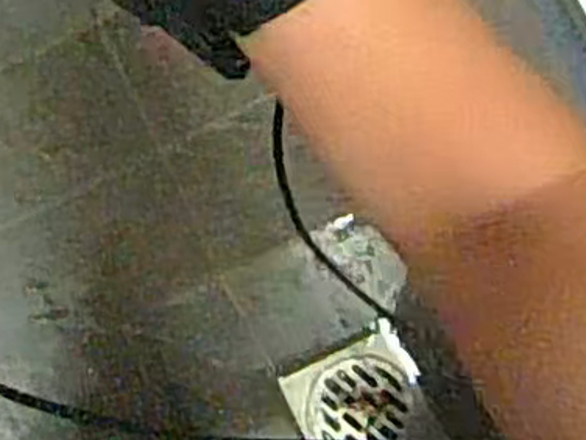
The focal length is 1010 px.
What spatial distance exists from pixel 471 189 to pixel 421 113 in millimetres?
31

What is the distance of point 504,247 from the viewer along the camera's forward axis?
0.35m

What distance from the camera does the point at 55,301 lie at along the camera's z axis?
757 mm

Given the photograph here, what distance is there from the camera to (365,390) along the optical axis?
79.5 centimetres

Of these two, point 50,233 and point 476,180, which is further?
point 50,233

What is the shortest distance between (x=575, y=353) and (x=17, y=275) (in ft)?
1.68

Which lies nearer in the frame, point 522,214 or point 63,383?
point 522,214

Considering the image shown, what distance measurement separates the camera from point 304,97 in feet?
1.18

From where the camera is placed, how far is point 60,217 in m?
0.76

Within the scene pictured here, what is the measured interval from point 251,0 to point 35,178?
446 millimetres

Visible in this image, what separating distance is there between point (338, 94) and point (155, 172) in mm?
435

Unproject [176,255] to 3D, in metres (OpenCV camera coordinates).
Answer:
(-0.090, 0.027, 0.780)

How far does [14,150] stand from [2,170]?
0.02m

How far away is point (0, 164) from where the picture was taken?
757mm

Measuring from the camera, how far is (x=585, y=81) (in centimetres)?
80.7

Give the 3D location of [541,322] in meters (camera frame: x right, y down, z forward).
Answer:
(0.083, 0.035, 0.349)

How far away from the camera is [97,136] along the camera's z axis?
0.77 metres

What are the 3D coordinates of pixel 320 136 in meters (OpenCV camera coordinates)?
(0.009, -0.029, 0.360)

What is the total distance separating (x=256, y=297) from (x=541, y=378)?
1.491ft

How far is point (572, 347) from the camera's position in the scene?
343 mm

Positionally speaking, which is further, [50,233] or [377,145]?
[50,233]
